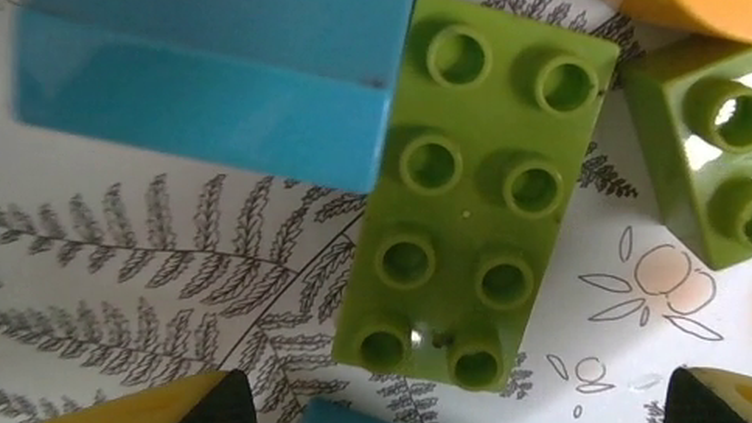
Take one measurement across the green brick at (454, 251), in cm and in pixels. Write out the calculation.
Physical size ~ 6.2 cm
Edges: (419, 378), (520, 17)
Size in pixels = sqrt((520 - 419)**2 + (378 - 17)**2) = 375 px
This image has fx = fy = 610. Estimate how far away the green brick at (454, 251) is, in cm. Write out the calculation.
Depth = focal length * physical size / size in pixels = 610 * 6.2 / 375 = 10.1 cm
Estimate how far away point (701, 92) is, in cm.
8.3
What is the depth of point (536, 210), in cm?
9.3
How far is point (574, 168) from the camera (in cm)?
9.4
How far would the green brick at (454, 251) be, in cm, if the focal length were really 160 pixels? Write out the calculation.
Depth = focal length * physical size / size in pixels = 160 * 6.2 / 375 = 2.6 cm
